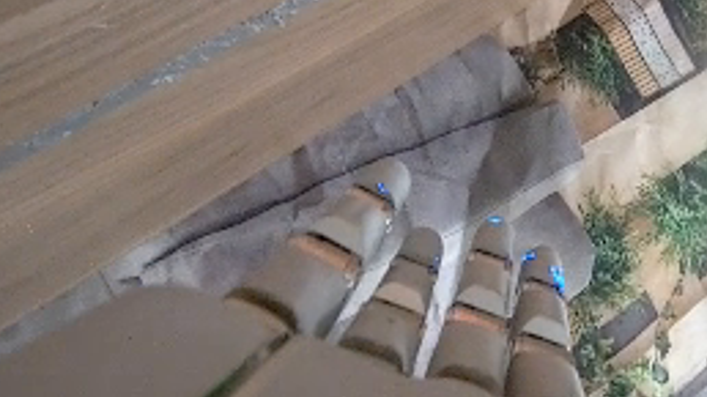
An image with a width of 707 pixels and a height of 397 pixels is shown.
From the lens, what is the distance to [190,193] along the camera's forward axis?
1.711ft

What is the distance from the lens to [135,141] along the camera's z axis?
385 mm

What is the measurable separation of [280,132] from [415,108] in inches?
6.17

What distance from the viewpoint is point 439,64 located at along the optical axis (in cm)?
62.5

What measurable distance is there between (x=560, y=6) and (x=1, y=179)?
526mm

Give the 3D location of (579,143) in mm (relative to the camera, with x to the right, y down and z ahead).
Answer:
(234, -54, 604)

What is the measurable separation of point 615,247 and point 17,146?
1.602 feet

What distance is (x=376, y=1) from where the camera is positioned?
409mm

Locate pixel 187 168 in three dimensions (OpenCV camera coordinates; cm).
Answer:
(-10.6, -1.8, 47.0)

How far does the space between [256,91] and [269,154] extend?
13.6cm

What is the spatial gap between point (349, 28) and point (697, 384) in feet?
1.56

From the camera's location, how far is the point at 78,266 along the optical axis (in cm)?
51.4

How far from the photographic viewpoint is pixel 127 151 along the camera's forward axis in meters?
0.39

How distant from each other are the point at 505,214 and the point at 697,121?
25.4cm

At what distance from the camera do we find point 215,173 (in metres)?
0.52

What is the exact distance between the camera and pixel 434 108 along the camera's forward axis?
625mm

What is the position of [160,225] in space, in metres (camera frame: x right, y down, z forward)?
(-0.143, 0.022, 0.544)

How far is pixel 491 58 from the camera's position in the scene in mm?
634
